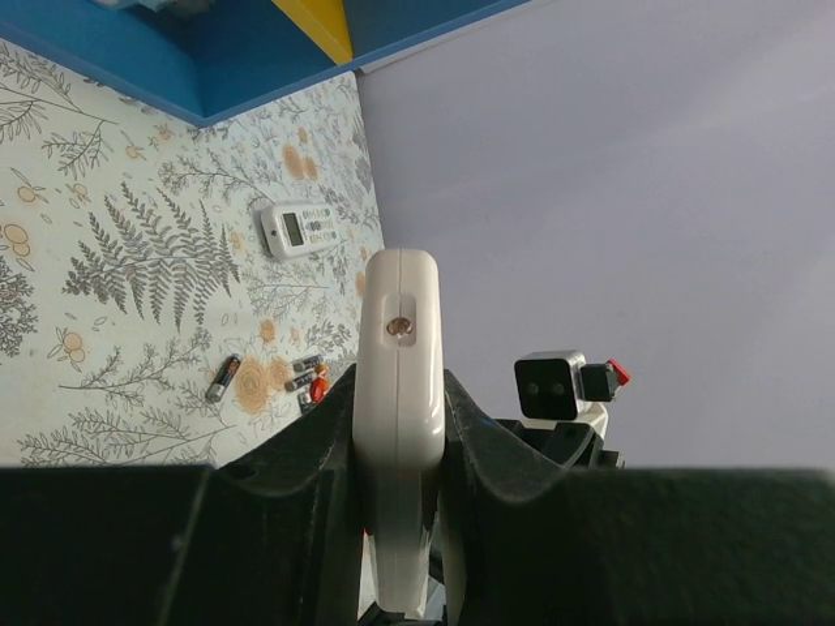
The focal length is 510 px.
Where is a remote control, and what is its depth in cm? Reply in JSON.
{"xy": [296, 228], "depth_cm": 48.4}
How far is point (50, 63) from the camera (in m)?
0.29
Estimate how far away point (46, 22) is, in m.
0.28
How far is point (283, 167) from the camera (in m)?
0.53
